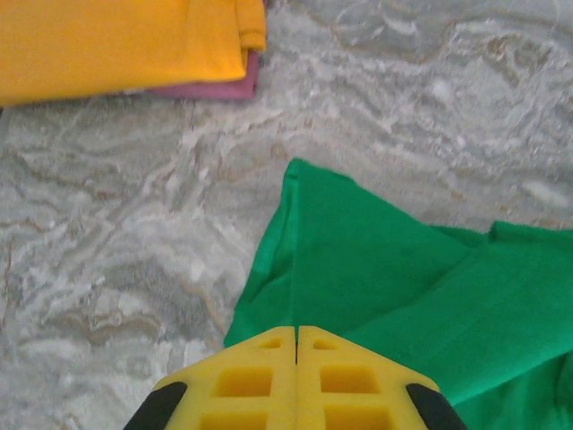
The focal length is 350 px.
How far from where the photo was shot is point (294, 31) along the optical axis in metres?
0.305

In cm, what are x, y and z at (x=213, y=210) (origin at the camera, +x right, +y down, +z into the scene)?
(-5.8, -0.4, 26.6)

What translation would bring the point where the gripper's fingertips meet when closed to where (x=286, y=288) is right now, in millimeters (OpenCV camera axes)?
(-4, 14, 141)

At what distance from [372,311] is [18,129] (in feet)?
1.061

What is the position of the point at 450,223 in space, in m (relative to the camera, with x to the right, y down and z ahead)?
(0.115, 0.006, 0.252)

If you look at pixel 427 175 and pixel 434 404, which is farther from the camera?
pixel 427 175

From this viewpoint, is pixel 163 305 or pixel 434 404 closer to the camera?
pixel 434 404

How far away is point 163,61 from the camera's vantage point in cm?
25.8

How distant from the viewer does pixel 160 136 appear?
0.286 m

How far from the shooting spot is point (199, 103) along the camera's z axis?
29.2 cm

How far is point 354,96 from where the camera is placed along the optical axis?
28.4 cm

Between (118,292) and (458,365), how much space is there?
225 millimetres

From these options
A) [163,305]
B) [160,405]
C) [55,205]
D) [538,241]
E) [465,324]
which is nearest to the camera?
[160,405]

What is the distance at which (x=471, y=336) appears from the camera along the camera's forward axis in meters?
0.183

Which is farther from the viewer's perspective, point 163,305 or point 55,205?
point 55,205

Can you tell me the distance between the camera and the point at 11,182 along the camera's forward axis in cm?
28.4

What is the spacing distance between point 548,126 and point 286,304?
240 millimetres

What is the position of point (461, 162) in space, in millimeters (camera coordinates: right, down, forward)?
(129, -40, 263)

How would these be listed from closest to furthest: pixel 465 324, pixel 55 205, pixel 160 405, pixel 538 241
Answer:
1. pixel 160 405
2. pixel 465 324
3. pixel 538 241
4. pixel 55 205

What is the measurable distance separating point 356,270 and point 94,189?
0.212 meters

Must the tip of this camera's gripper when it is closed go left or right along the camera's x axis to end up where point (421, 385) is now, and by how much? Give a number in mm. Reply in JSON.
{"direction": "right", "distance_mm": 22}

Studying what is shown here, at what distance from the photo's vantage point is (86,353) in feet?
0.801

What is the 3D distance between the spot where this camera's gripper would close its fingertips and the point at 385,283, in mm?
145

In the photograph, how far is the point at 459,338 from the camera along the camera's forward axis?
184 millimetres

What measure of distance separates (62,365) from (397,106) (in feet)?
1.027

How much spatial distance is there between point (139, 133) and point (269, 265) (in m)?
0.156

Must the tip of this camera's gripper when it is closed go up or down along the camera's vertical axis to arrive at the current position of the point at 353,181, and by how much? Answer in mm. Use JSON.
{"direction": "up", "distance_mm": 60}
